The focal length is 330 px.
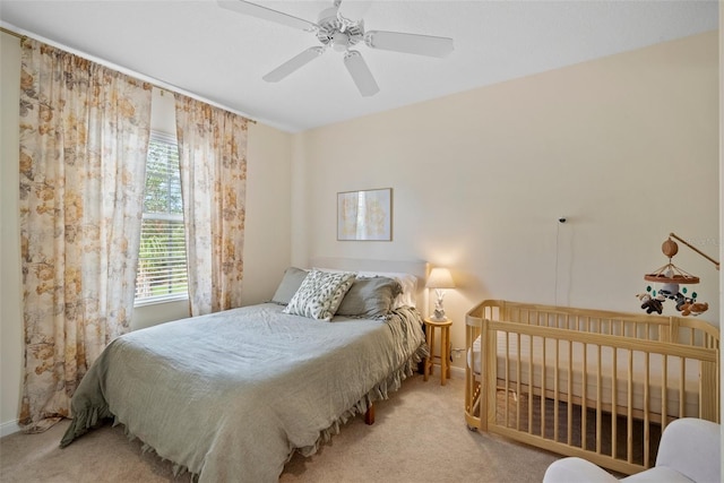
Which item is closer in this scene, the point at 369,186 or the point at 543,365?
the point at 543,365

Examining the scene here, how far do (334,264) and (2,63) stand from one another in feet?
9.34

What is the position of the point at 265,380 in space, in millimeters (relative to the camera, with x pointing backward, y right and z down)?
(-1518, -448, 645)

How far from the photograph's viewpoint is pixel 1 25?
2.00 m

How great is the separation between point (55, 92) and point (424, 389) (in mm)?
3410

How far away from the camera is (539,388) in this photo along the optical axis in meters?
1.95

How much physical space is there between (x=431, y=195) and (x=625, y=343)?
1840 mm

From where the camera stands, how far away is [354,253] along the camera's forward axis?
356cm

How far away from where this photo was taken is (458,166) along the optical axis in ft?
9.64

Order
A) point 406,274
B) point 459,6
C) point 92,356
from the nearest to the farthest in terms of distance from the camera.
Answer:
point 459,6 < point 92,356 < point 406,274

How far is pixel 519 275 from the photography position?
2.65 m

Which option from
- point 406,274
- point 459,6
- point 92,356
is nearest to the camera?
point 459,6

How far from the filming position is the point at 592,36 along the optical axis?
208 cm

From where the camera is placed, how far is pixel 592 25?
6.47 ft

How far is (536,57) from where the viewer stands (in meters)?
2.32

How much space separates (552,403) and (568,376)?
0.76 m

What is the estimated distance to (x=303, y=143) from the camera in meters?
3.97

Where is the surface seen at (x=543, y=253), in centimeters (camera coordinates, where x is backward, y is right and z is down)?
(-255, 142, 10)

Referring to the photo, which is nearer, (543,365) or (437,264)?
(543,365)

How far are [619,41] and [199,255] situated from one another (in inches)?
142

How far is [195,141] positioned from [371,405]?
2.68m

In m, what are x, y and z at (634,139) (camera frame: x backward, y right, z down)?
(-2.25, 1.87, -0.70)

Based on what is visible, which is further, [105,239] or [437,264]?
[437,264]
